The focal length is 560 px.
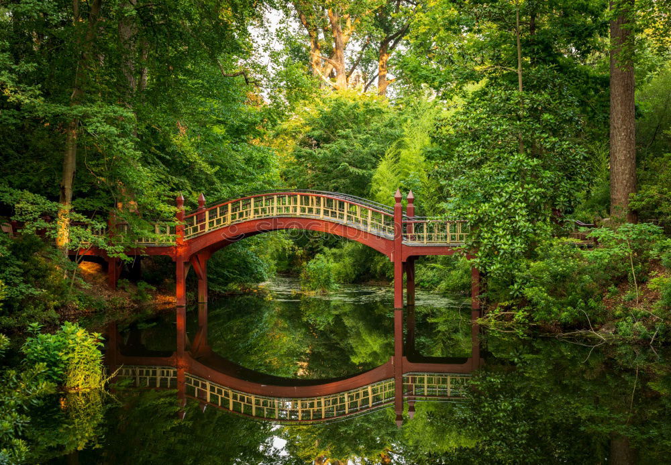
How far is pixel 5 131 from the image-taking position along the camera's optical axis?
13.6m

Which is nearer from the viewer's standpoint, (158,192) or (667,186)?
(667,186)

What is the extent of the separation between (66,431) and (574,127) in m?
12.0

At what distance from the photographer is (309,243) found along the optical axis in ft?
102

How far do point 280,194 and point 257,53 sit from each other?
18.3ft

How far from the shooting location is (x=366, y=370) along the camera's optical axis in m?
9.58

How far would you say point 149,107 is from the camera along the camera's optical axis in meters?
15.6

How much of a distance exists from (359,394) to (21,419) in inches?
165

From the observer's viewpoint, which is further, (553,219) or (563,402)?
(553,219)

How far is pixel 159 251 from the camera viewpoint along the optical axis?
56.9 feet

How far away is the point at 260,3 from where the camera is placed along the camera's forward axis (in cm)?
1811

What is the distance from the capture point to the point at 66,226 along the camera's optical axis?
1362 centimetres

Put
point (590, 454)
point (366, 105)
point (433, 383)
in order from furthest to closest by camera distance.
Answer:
point (366, 105), point (433, 383), point (590, 454)

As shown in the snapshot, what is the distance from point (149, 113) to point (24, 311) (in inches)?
251

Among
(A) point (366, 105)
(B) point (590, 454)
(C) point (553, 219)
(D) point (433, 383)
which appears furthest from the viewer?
(A) point (366, 105)

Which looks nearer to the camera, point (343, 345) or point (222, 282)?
point (343, 345)

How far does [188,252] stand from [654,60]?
1450 cm

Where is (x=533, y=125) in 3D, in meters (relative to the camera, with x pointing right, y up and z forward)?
(4.41, 2.39, 12.55)

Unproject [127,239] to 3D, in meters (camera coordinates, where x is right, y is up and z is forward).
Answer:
(-5.74, -0.18, 15.56)

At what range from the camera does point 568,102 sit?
13.1 metres

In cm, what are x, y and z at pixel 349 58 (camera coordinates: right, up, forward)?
(89, 1075, 3481)

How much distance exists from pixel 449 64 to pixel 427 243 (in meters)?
4.77

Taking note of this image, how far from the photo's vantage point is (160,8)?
1506 centimetres
